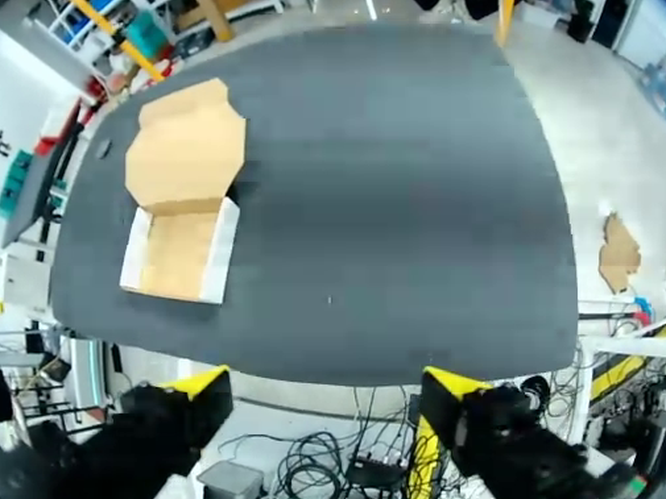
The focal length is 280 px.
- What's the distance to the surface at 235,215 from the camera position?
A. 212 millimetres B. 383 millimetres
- B
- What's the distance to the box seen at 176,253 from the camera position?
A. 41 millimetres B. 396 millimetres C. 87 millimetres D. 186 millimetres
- B
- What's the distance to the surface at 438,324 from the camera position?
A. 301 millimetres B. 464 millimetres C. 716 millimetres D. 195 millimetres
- A
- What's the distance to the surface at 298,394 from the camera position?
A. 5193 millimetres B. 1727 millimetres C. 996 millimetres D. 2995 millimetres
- C
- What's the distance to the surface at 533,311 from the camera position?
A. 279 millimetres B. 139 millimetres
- A
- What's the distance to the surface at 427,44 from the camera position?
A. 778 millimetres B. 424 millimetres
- B
